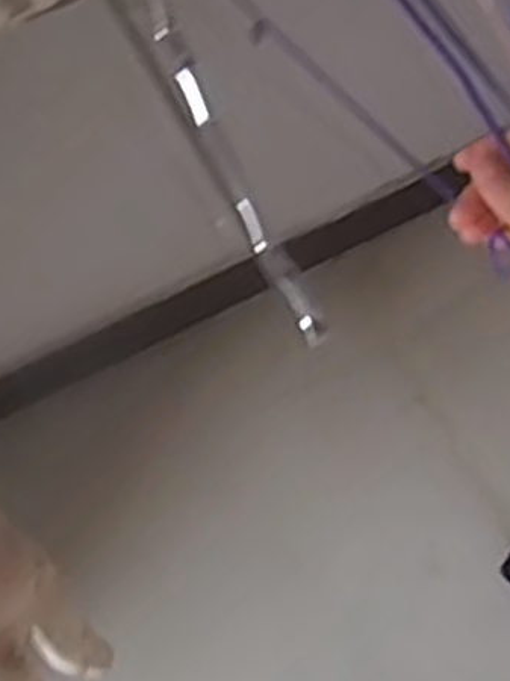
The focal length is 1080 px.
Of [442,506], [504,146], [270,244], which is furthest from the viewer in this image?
[442,506]

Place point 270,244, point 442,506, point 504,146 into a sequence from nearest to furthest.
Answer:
point 504,146, point 270,244, point 442,506

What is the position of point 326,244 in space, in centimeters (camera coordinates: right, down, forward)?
(10.0, -13.5, 152.2)

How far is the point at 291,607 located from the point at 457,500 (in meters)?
0.281

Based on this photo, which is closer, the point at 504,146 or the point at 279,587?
the point at 504,146

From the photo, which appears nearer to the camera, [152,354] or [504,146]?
[504,146]

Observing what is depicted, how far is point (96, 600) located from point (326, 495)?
0.363 metres

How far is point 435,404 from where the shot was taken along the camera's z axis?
1.525m

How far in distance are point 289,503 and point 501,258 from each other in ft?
3.336

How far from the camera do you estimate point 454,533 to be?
4.990 ft

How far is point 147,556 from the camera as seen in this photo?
1.614 metres

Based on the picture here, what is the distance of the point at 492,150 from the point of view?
571 mm

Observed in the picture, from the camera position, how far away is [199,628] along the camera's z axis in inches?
62.34

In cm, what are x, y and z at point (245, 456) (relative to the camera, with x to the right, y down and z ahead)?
(-1.2, 16.5, 160.2)

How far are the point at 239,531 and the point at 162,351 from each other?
28.0cm

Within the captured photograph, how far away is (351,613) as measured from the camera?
5.127ft

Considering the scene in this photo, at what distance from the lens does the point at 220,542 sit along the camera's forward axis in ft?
5.241

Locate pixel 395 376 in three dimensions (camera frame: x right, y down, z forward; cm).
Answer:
(19.8, 4.9, 153.8)

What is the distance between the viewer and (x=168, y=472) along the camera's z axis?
5.280ft

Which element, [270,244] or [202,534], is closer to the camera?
[270,244]

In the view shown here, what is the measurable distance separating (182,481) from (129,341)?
0.712 ft

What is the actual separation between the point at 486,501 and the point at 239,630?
1.281 ft

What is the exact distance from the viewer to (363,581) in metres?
1.560
